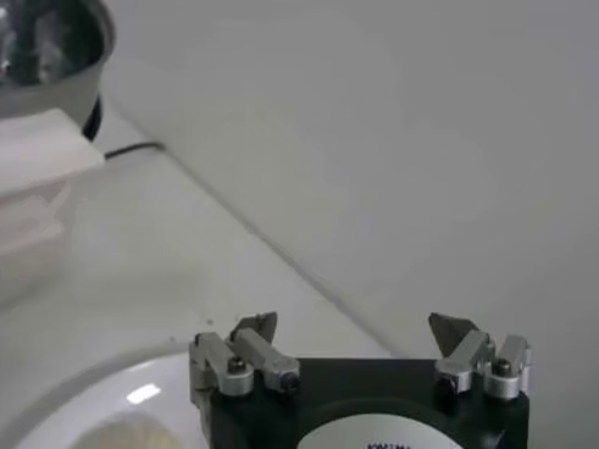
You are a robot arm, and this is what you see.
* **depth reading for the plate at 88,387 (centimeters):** 31
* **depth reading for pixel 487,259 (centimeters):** 42
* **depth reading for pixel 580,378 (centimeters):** 41
